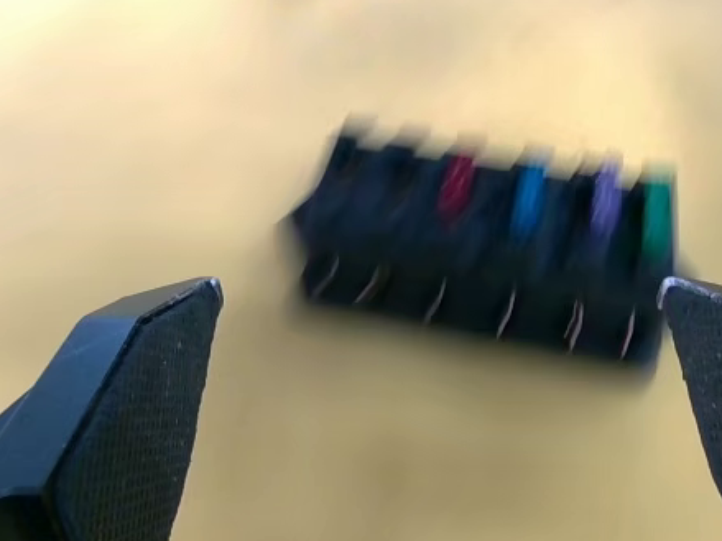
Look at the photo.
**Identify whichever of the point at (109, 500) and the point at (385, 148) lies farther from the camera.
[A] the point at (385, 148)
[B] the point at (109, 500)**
[A] the point at (385, 148)

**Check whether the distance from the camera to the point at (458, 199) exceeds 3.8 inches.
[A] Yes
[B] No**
[A] Yes

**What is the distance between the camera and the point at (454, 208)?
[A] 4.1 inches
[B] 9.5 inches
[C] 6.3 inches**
[C] 6.3 inches

